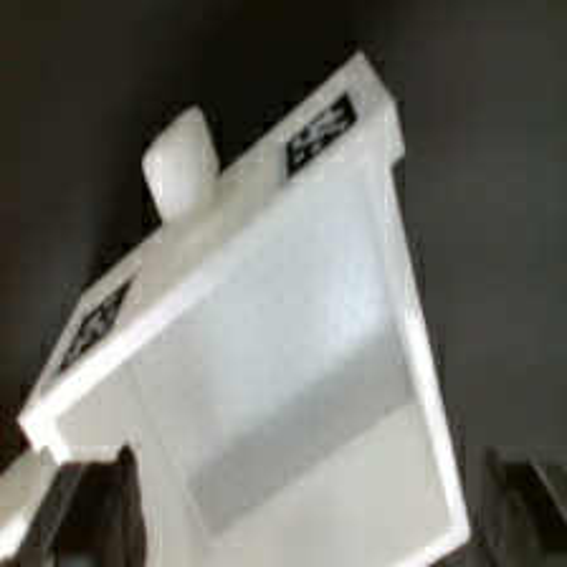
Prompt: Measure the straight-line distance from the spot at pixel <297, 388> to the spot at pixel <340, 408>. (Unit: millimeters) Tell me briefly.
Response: Estimated: 19 mm.

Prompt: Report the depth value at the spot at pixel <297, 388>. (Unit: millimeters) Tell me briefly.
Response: The spot at pixel <297, 388> sits about 162 mm away.

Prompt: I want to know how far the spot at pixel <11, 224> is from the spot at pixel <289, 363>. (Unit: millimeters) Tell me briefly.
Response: Around 106 mm, point to point.

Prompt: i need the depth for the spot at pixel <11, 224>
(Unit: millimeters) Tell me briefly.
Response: It's about 144 mm away.

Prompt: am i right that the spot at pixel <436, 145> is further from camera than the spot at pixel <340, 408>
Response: No

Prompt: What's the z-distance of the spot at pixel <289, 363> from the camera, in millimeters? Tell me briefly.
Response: I'd estimate 159 mm.

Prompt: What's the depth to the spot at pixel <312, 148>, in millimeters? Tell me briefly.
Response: I'd estimate 109 mm.

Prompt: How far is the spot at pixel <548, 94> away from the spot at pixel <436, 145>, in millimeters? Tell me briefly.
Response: My estimate is 38 mm.

